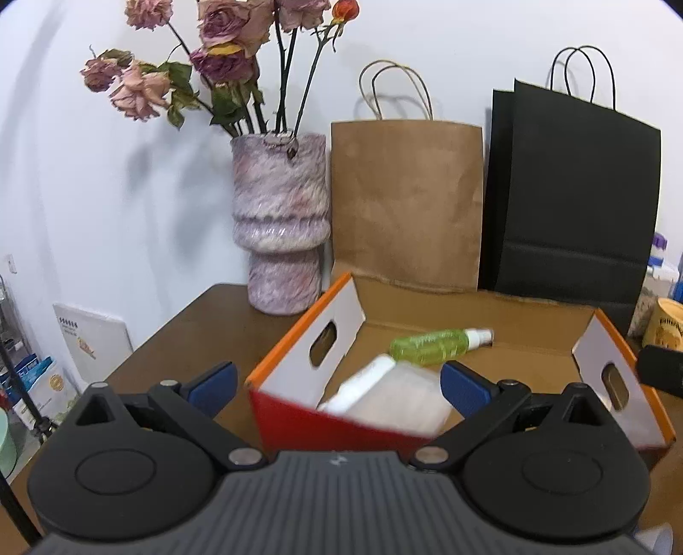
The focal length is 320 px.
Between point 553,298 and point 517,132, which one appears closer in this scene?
point 517,132

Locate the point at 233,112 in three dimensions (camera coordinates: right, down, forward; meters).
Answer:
(-0.131, -0.214, 0.338)

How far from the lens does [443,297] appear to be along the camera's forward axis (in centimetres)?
36.5

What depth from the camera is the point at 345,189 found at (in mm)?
419

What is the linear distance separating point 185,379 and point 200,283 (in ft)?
1.064

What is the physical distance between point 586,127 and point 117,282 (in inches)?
37.34

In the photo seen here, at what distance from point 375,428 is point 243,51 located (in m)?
0.335

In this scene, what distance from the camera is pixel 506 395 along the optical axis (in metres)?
0.084

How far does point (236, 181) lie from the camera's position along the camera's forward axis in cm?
37.1

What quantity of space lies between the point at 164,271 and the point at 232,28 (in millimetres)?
514

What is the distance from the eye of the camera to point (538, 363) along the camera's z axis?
32.2 cm

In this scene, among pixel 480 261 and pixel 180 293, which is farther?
pixel 180 293

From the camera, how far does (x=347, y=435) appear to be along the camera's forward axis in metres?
0.183

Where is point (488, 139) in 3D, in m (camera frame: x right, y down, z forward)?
(0.216, -0.210, 0.388)

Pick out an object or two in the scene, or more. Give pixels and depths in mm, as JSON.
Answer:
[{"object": "brown paper bag", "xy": [406, 201], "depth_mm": 392}, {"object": "black bag", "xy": [572, 192], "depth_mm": 298}, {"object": "white translucent bottle", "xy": [361, 385], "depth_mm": 263}, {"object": "green spray bottle", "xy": [440, 344], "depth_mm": 326}, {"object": "open cardboard box", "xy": [352, 310], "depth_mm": 385}]

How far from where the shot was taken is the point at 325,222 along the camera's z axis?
42.1cm

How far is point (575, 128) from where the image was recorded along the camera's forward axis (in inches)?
10.61
